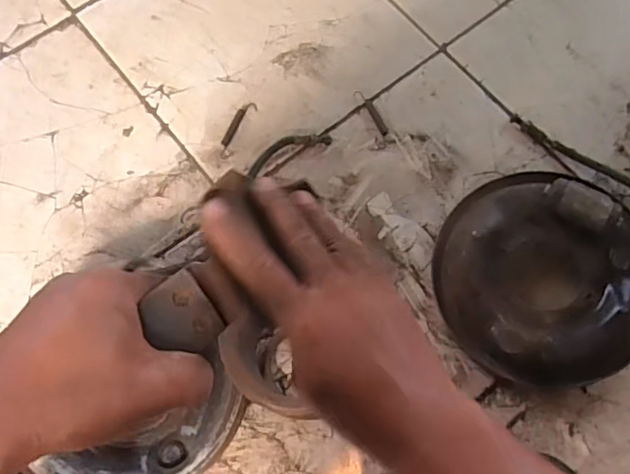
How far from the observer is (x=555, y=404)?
0.690 meters

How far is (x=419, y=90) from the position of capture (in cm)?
81.8

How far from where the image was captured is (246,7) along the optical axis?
86.1 cm

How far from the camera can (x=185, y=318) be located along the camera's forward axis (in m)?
0.281

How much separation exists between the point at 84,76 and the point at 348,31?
1.295ft

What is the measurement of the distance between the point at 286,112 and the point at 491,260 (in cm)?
34.8

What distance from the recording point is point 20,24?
0.850 m

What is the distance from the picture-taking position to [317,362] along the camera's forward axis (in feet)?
0.916

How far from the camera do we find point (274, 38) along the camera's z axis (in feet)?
2.769

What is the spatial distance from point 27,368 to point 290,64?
0.677 meters

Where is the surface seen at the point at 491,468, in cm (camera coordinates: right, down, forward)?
(8.1, 10.6, 25.7)

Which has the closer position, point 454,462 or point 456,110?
point 454,462

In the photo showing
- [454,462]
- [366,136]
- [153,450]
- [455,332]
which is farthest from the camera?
[366,136]

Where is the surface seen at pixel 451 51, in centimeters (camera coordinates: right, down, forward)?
(20.4, -27.7, 83.8)

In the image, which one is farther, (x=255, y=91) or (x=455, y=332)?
(x=255, y=91)

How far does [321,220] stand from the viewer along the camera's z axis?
33.1cm

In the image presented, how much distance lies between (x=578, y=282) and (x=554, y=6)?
1.460ft

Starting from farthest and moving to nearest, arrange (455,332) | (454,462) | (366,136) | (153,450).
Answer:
(366,136) > (455,332) > (153,450) > (454,462)

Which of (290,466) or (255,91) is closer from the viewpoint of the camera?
(290,466)

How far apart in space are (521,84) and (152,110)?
53.8 cm

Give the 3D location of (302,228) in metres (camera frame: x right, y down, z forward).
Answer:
(-0.007, -0.005, 0.314)

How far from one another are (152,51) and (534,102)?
1.862 ft

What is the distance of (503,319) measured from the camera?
0.694 m
